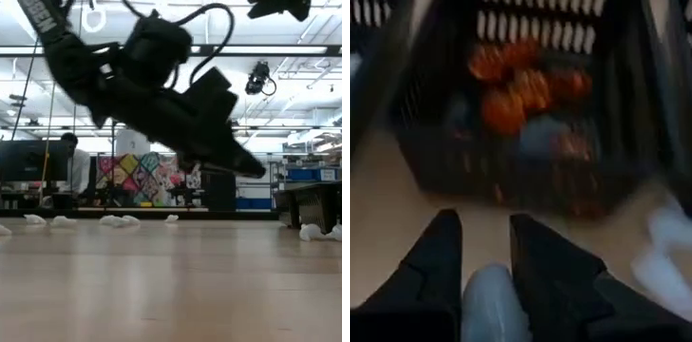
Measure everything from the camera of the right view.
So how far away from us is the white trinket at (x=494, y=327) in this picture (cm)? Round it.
Around 8 cm.
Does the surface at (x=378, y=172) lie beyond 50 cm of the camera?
No.
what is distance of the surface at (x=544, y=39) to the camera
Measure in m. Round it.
Around 0.28 m.
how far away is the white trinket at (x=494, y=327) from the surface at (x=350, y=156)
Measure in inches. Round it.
Around 6 in.
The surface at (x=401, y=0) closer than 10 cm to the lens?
No.
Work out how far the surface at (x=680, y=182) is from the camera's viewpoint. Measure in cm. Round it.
Around 19 cm.
